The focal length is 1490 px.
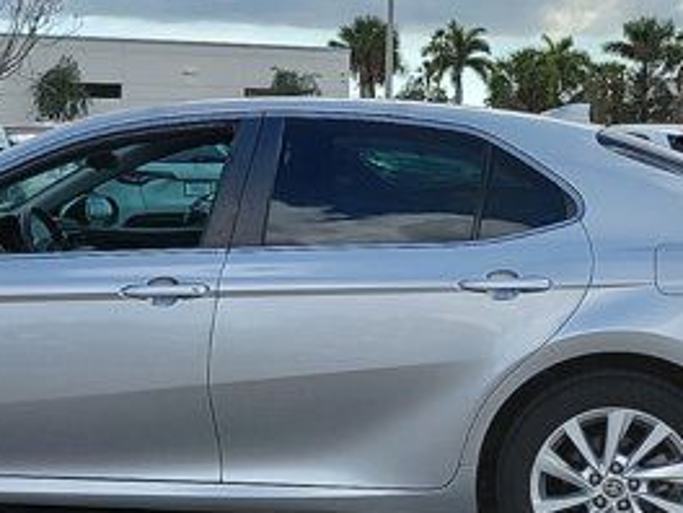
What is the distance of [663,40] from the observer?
7275 cm

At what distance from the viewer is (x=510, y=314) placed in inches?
190

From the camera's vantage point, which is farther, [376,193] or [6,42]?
[6,42]

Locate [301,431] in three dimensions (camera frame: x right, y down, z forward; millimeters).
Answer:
(-132, 577, 4914)

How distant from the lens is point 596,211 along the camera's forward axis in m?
4.94

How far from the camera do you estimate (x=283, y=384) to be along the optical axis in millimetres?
4884

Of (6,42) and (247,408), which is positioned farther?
(6,42)

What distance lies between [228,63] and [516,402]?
2773 inches

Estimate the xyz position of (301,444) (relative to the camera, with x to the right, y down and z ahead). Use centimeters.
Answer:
(-13, 62, 493)

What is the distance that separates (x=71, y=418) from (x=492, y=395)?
55.5 inches

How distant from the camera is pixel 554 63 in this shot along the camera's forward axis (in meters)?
74.9

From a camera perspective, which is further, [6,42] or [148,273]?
[6,42]

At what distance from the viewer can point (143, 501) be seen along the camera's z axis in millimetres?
5010

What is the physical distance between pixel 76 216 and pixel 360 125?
1044 mm

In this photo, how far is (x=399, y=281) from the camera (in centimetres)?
486

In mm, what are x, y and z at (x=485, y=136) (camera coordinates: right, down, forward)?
(480, -402, 5109)

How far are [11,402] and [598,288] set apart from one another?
1984 millimetres

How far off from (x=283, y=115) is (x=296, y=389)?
38.6 inches

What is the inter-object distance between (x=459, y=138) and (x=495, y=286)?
57 centimetres

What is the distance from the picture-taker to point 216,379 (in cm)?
489

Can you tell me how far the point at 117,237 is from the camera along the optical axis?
5137 mm
